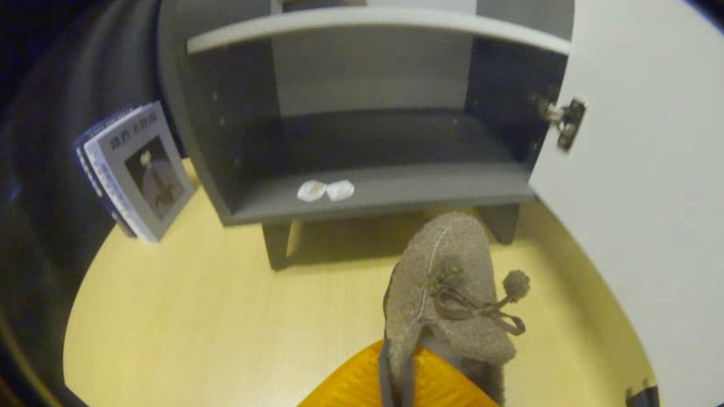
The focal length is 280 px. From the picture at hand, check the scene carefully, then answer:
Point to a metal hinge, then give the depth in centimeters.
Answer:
(565, 119), 20.2 centimeters

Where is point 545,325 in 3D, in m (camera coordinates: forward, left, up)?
(0.254, -0.218, -0.164)

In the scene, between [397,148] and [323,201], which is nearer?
[323,201]

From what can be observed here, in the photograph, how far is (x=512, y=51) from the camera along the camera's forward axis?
287 mm

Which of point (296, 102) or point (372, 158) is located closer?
point (372, 158)

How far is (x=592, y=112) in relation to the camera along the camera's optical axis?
0.552 feet

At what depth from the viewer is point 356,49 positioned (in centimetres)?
44.8

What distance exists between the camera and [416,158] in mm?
336

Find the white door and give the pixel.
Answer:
[661, 201]

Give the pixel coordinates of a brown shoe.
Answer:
(447,296)

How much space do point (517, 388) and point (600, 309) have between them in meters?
0.192

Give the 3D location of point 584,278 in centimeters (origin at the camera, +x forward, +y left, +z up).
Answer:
(30.4, -32.6, -11.9)

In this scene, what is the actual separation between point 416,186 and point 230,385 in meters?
0.315

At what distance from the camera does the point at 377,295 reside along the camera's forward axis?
309 mm

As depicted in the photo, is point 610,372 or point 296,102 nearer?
point 610,372

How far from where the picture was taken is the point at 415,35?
431mm

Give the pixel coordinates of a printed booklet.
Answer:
[139,171]

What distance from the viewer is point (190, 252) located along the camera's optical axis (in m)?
0.373

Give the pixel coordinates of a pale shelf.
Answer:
[379,18]

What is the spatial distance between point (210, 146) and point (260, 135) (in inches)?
6.00

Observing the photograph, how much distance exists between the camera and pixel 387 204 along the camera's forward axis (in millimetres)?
263

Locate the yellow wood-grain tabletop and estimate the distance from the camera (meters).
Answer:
(207, 321), 0.276 meters

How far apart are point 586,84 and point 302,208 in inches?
11.49
